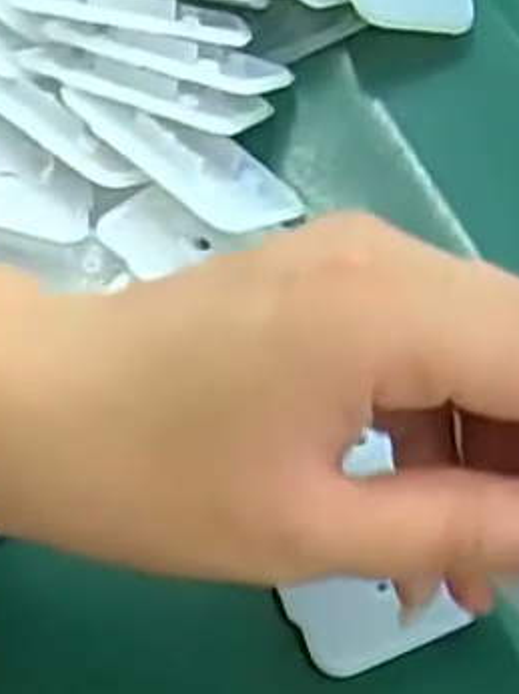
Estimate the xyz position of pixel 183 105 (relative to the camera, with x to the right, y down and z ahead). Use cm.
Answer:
(-2.1, -6.7, 32.8)

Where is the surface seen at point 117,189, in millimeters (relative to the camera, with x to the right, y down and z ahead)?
(-39, -43, 321)

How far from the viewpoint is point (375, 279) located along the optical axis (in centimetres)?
18.8

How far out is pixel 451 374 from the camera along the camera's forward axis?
190 mm

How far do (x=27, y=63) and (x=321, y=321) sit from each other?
183mm

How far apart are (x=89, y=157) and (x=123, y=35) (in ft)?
0.129

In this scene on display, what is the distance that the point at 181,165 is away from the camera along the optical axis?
12.52 inches

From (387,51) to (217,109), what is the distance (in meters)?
0.064

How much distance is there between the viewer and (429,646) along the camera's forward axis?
271 mm

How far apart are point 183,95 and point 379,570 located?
0.173 metres

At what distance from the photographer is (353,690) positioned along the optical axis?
0.896 ft

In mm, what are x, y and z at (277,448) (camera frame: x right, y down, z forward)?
(3, 17, 190)

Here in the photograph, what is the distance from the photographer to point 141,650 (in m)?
0.284

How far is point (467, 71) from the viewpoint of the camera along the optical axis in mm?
358

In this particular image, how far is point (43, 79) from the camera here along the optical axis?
0.330 m

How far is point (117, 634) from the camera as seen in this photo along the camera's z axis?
28.5 centimetres
